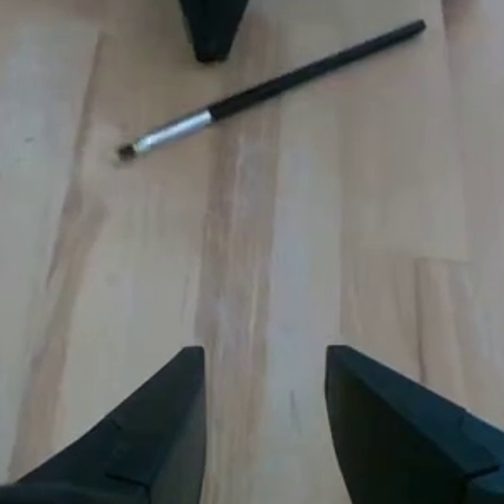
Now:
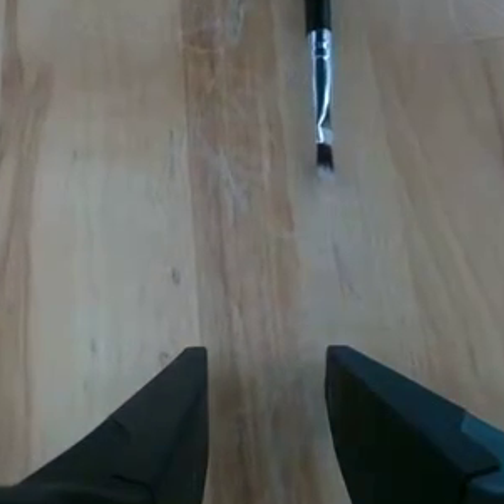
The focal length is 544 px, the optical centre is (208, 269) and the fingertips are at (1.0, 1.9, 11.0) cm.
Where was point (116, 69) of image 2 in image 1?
[153, 217]
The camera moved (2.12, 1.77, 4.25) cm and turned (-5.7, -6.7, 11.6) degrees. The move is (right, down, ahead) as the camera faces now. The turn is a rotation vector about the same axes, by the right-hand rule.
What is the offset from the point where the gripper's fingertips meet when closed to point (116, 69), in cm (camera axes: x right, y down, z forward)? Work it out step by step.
Same point in image 1: (153, 217)
Lens distortion: small
With the camera's turn undone = (153, 217) rotated by (5.7, 6.7, -11.6) degrees = (201, 168)
Shift in y = 168 - 69 = 99 px
Pixels from centre = 168 - 269 = -101 px
Depth = (focal length · move down - pixels from centre · move ahead) / shift = (544 · 1.77 - (-101) · 4.25) / 99 = (962.88 - (-429.25)) / 99 = 1392.13 / 99 = 14.1 cm
Right of the camera = (x - centre x) · depth / focal length = (116 - 208) · 14.1 / 544 = -2.4 cm
Down from the camera = (y - centre y) · depth / focal length = (69 - 269) · 14.1 / 544 = -5.2 cm
Offset = (right, down, depth) - fingertips = (-2.4, -5.2, 14.1) - (1.0, 1.9, 11.0) = (-3.4, -7.1, 3.1) cm
Would the fingertips close on that exact spot? no
